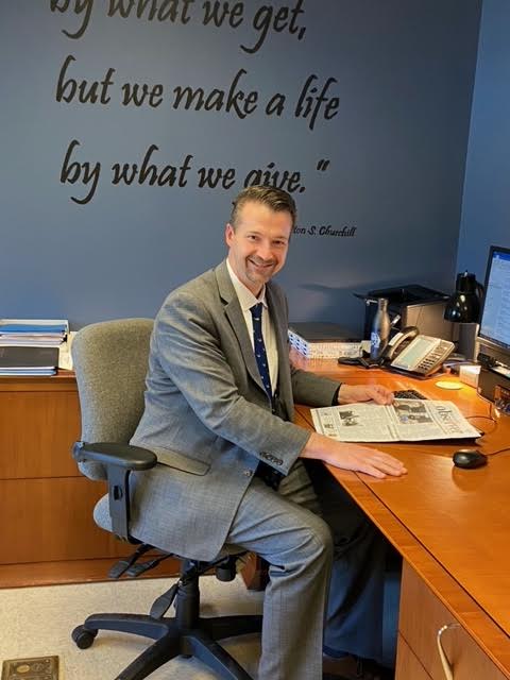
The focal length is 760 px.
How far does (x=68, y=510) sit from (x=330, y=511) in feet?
3.22

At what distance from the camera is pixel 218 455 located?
2012 mm

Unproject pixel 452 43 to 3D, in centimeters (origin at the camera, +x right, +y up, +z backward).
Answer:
(77, 117, -299)

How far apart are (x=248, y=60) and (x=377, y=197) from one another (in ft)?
2.42

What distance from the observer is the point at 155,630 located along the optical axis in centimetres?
226

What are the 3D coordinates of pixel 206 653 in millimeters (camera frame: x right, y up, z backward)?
(-137, -891, -2160)

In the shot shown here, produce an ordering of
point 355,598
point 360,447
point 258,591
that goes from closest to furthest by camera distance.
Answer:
point 360,447 < point 355,598 < point 258,591

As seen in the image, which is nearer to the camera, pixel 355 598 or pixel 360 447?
pixel 360 447

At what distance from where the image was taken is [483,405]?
2.32m

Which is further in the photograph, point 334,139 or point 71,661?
point 334,139

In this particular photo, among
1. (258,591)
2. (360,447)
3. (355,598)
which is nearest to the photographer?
(360,447)

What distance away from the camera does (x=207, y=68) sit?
9.30ft

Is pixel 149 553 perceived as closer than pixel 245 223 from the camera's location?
No

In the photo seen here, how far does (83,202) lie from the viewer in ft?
9.37

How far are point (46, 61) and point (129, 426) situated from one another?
1403 mm

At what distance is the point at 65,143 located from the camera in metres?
2.80

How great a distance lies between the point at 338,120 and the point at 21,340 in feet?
4.82

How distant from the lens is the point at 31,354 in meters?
2.65

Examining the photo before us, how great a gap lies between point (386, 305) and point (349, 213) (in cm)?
50

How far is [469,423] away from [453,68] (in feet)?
5.31

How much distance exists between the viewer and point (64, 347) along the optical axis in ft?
8.98

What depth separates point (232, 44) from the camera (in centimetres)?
284

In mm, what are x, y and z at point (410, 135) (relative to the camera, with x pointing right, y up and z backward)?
(624, 819, -3051)
